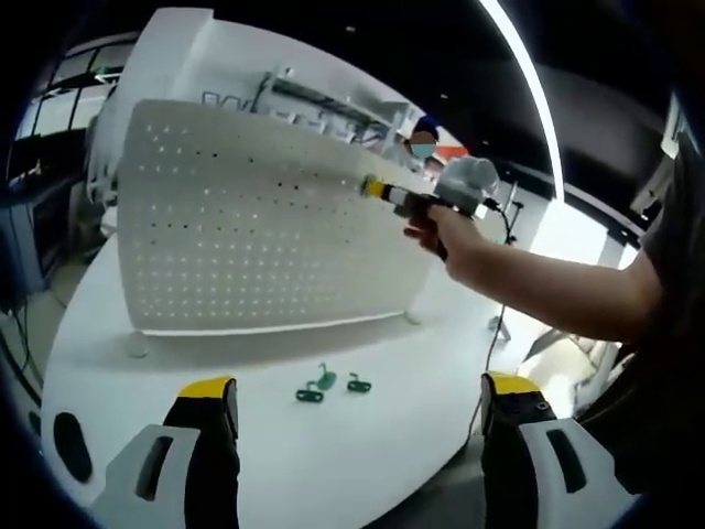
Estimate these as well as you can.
Q: What distance is the white pegboard mounting plate @ (253, 220) from the camera at?
A: 31.7cm
Q: Please tell me the depth of point (170, 229) as seen from the camera.
A: 24.6cm
Q: From where the camera stands, is point (538, 267) or point (545, 198) closer?
A: Point (538, 267)
Q: What's the z-distance of point (376, 92) from the camera?
A: 255.0cm
Q: the camera and point (362, 266) more than 100cm apart?
A: No
Q: Which has the larger depth value, point (221, 99) or point (357, 191)?
A: Point (221, 99)
